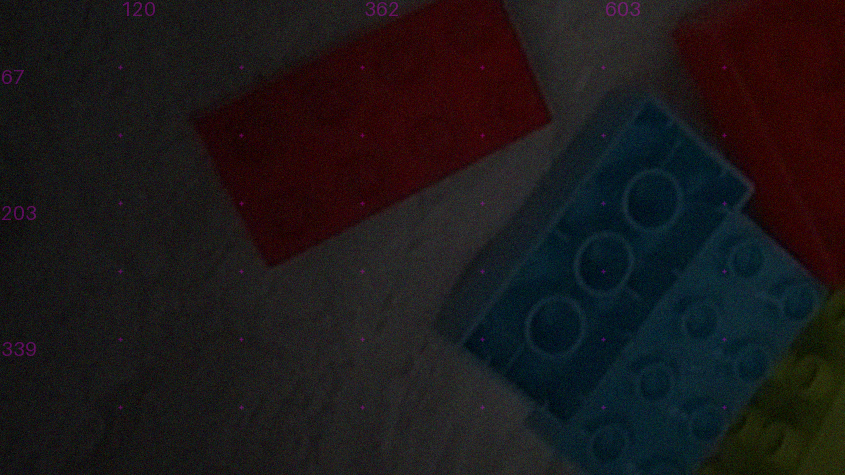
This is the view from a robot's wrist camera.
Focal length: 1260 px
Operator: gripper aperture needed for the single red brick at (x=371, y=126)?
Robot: 0.032 m
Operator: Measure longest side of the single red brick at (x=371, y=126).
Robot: 0.064 m
